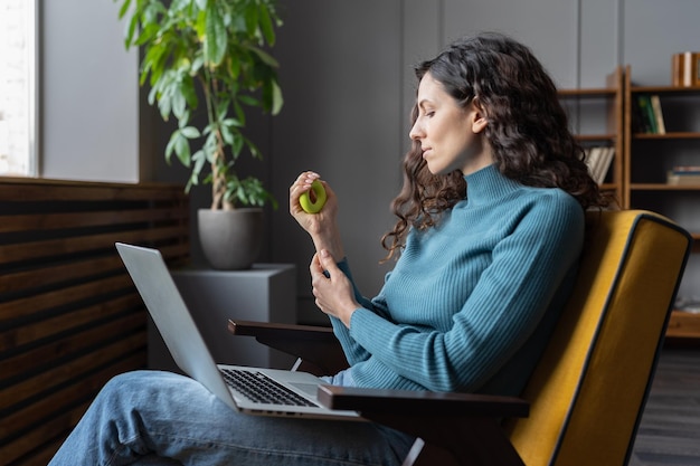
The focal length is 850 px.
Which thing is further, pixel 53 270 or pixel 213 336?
pixel 213 336

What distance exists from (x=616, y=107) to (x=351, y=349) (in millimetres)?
3694

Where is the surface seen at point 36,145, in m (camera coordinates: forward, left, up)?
(3.37, 1.25, 0.35)

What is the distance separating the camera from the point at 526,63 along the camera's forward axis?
1.50m

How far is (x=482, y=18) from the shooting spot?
211 inches

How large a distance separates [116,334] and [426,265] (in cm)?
206

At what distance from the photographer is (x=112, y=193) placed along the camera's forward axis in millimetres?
3215

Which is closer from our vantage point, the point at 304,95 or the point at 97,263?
the point at 97,263

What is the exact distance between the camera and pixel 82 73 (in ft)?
11.5

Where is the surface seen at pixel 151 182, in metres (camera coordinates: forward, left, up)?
(3.73, 0.87, 0.22)

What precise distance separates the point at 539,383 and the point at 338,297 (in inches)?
14.7

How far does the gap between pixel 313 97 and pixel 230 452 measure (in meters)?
4.48

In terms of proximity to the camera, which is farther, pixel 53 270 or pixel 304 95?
pixel 304 95

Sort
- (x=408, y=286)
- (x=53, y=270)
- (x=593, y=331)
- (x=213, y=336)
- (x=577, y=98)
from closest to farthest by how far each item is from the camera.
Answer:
(x=593, y=331) < (x=408, y=286) < (x=53, y=270) < (x=213, y=336) < (x=577, y=98)

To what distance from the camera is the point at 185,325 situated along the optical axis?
125 centimetres

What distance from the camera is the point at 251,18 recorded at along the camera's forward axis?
3.41 metres

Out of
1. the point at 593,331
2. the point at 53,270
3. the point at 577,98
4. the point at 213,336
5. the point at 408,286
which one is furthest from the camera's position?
the point at 577,98

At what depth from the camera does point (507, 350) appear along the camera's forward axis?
129cm

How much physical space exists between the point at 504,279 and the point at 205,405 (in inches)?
19.7

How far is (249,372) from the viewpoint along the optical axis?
161cm

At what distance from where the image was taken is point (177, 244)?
154 inches

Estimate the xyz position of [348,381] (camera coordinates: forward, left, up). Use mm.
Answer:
(1588, 3, -278)

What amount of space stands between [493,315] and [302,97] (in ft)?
14.7
